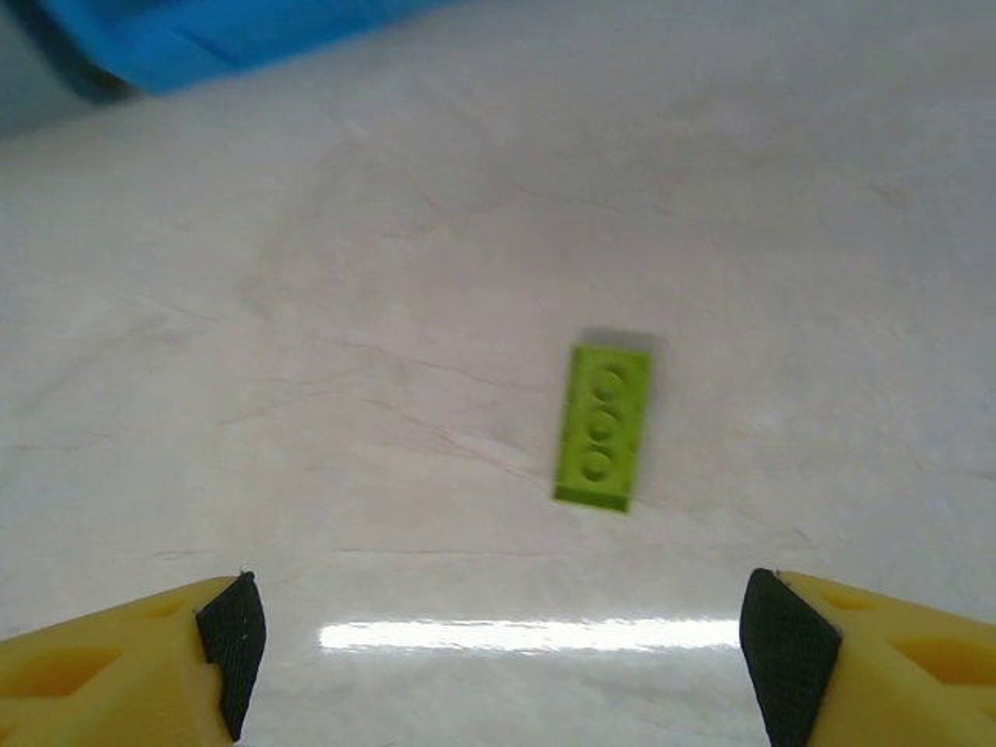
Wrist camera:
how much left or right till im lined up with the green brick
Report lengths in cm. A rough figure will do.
Right: 5cm.
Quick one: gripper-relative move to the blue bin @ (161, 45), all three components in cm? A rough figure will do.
Left: 14cm, then up: 8cm, then forward: 21cm.
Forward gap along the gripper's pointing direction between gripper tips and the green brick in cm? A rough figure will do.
15cm.
